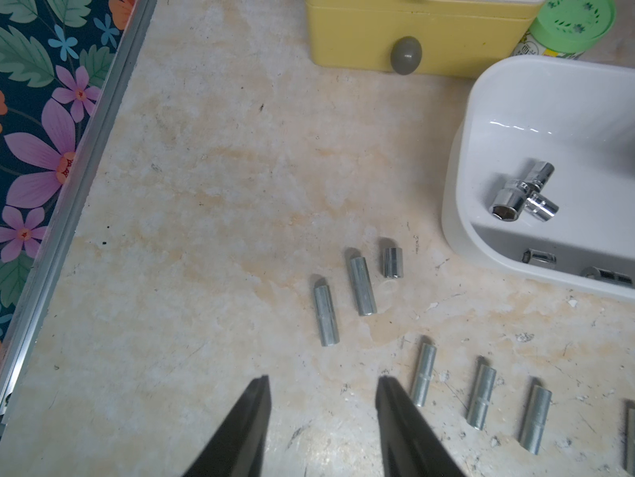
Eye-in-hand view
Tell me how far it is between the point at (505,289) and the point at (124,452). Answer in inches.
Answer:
14.3 inches
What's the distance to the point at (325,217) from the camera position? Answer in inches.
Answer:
10.4 inches
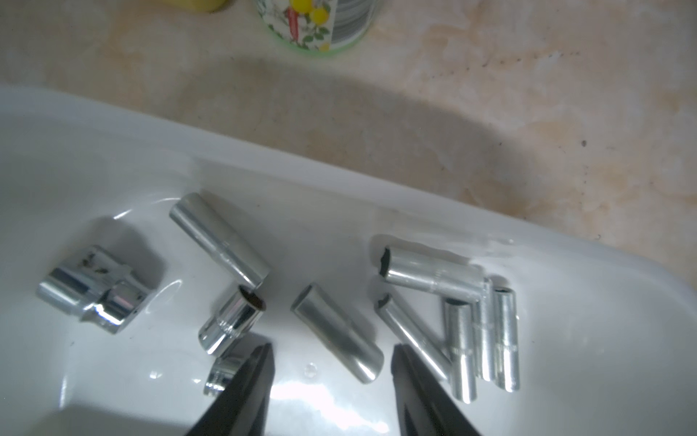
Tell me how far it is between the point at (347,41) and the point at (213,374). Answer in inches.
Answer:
6.3 inches
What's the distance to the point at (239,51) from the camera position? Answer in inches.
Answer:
4.7 inches
